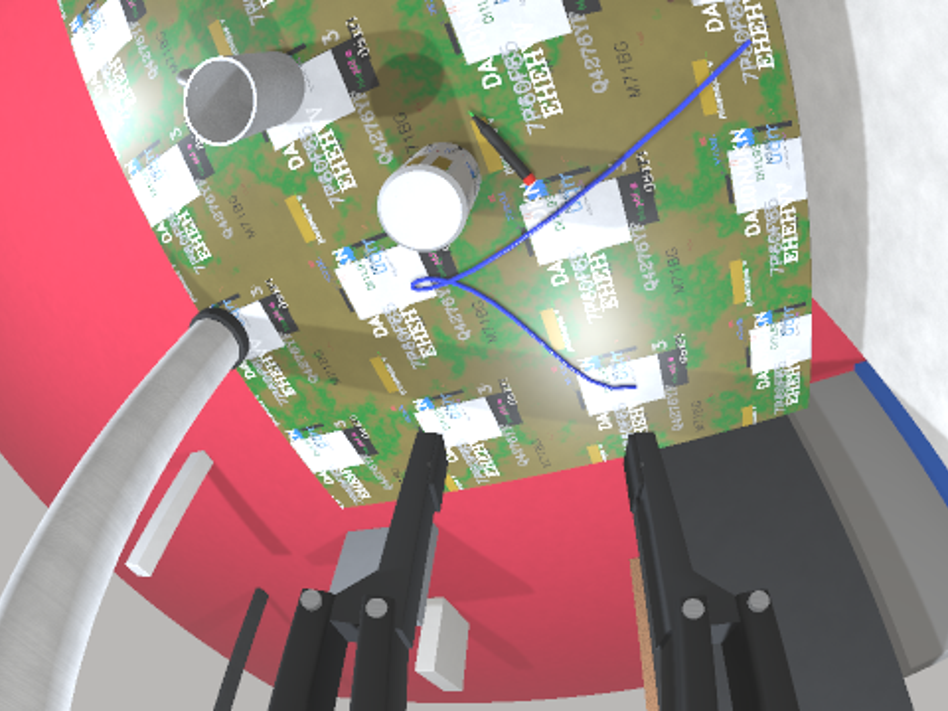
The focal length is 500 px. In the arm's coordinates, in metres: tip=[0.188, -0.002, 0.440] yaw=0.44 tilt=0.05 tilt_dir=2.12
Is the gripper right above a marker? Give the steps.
Marker: at (504, 151)
Spot straight below the gripper: (536, 159)
Offset right in the picture ≈ -0.030 m
Offset up in the picture ≈ 0.011 m
Picture right, in the arm's axes = (cos(yaw), sin(yaw)) = (cos(0.44), sin(0.44)) = (0.905, 0.426)
Picture up, in the arm's axes = (-sin(yaw), cos(yaw)) = (-0.426, 0.905)
Move = offset right * picture right + offset up * picture up = -0.030 * (0.905, 0.426) + 0.011 * (-0.426, 0.905) = (-0.032, -0.003) m
Target = tip + move = (0.188, -0.002) + (-0.032, -0.003) = (0.156, -0.005) m
Length of the move = sqrt((-0.032)^2 + (-0.003)^2) = 0.032 m
Lined up (within 0.02 m)? 0.032 >= 0.02, so no
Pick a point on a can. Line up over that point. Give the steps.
Can: at (429, 198)
Spot straight below the gripper: (536, 159)
Offset right in the picture ≈ -0.084 m
Offset up in the picture ≈ -0.006 m
Picture right, in the arm's axes = (cos(yaw), sin(yaw)) = (cos(0.44), sin(0.44)) = (0.905, 0.426)
Picture up, in the arm's axes = (-sin(yaw), cos(yaw)) = (-0.426, 0.905)
Move = offset right * picture right + offset up * picture up = -0.084 * (0.905, 0.426) + (-0.006) * (-0.426, 0.905) = (-0.073, -0.041) m
Target = tip + move = (0.188, -0.002) + (-0.073, -0.041) = (0.115, -0.043) m
Length of the move = sqrt((-0.073)^2 + (-0.041)^2) = 0.084 m
Lined up before the move (within 0.02 m)? 0.084 >= 0.02, so no
